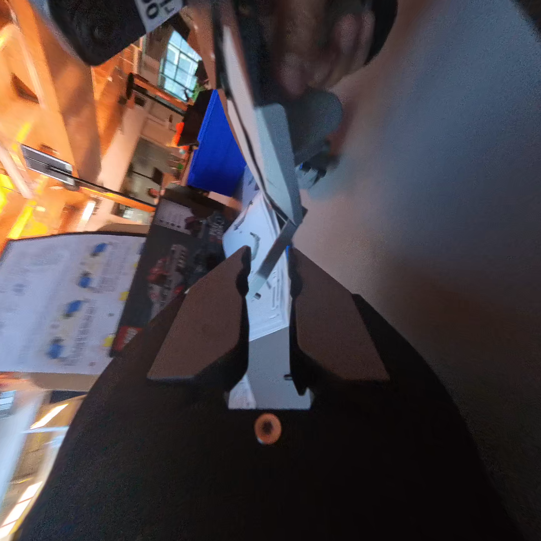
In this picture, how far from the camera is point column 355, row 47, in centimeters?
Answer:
14.4
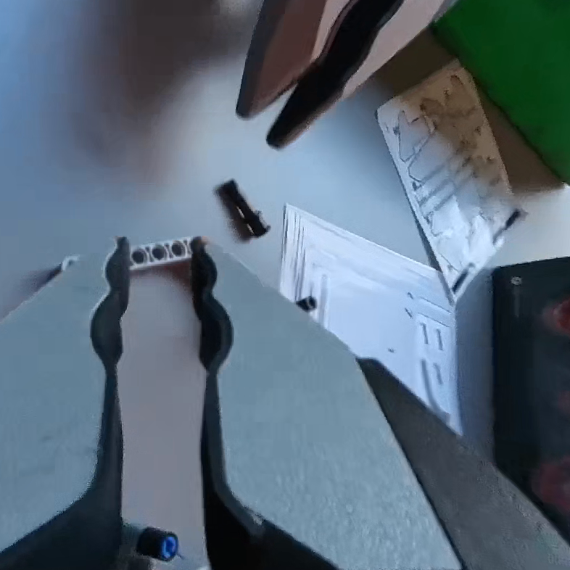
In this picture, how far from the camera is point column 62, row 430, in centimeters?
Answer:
7.6
